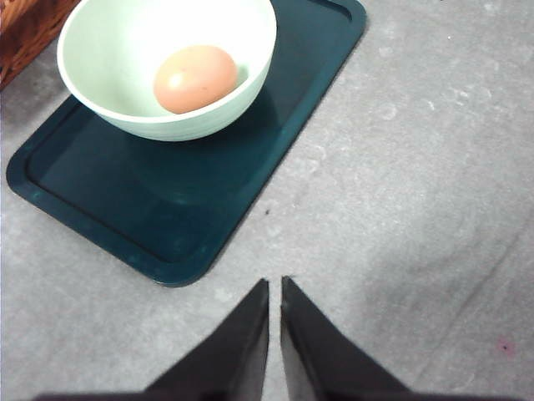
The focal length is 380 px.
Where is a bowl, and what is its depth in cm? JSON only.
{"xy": [209, 117], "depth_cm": 21.5}
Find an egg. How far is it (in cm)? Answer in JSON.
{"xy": [196, 79], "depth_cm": 24.2}
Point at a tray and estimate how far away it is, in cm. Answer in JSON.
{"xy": [168, 226], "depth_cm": 24.4}
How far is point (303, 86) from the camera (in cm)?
28.4
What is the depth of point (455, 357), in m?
0.21
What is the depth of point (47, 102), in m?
0.29
